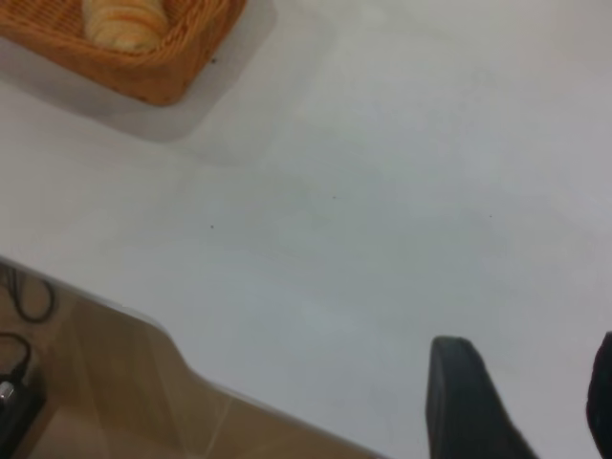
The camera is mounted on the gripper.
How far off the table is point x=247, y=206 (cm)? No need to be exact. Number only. 0
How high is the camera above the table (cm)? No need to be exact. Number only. 42
